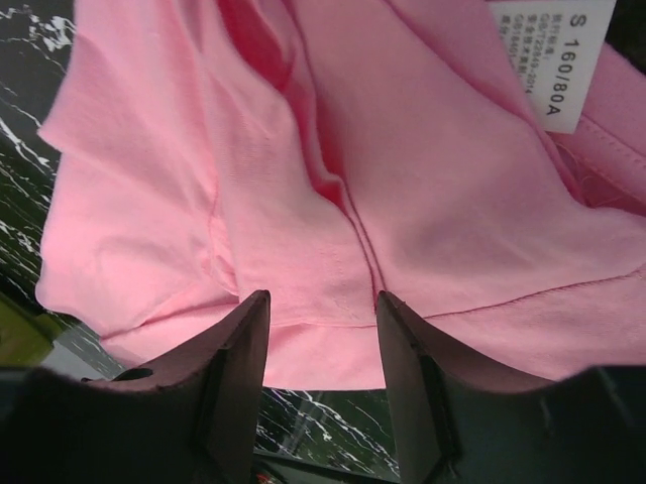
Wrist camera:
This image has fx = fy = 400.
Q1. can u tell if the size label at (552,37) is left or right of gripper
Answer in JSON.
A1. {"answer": "right"}

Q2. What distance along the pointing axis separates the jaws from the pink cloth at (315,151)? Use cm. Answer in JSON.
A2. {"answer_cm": 3}

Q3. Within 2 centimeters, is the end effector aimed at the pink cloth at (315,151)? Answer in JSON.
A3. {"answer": false}

